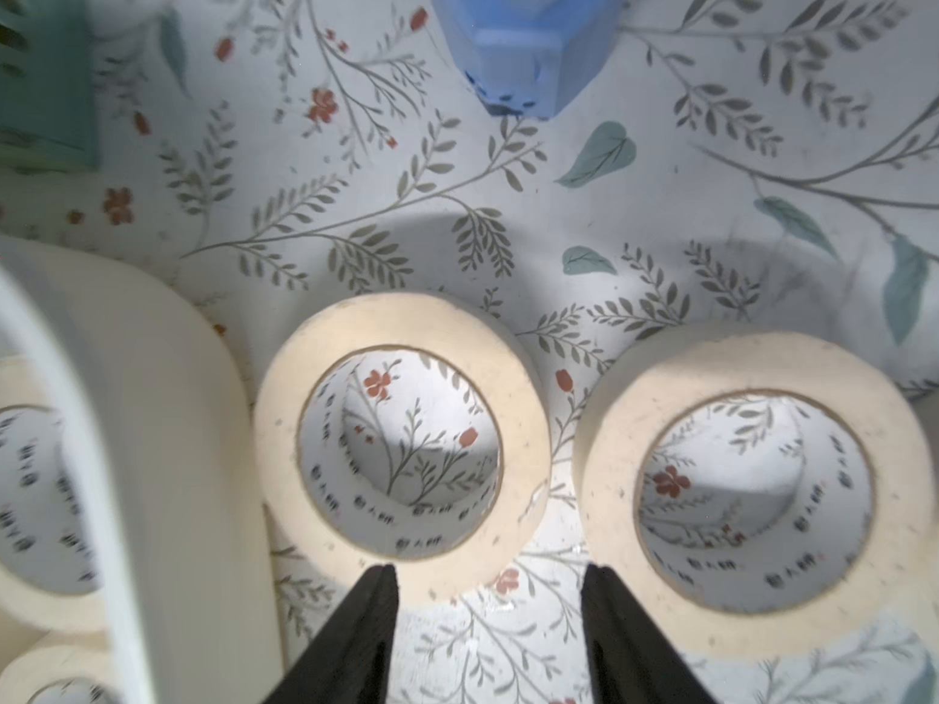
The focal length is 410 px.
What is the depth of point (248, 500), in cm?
16.3
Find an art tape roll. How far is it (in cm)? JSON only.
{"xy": [448, 543], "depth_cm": 16.2}
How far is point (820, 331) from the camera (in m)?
0.167
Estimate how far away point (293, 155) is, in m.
0.177
